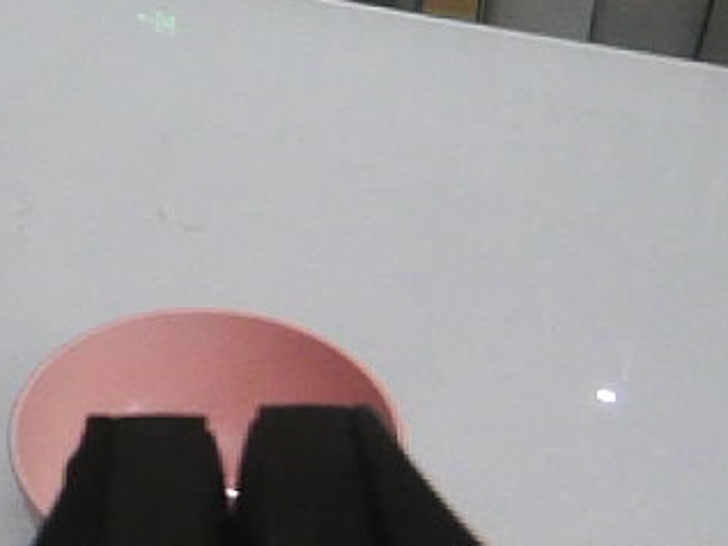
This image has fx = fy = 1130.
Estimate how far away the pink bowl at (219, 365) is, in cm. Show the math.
Real span ≈ 13.1 cm
Edges: (12, 423), (375, 380)
Span in pixels = √((375 − 12)² + (423 − 380)²) = 366 px
Depth = focal length × real span / span in pixels = 1130 × 13.1 / 366 = 40.4 cm
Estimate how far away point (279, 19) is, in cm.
88.5
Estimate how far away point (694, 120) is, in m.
0.756
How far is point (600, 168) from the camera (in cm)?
68.9
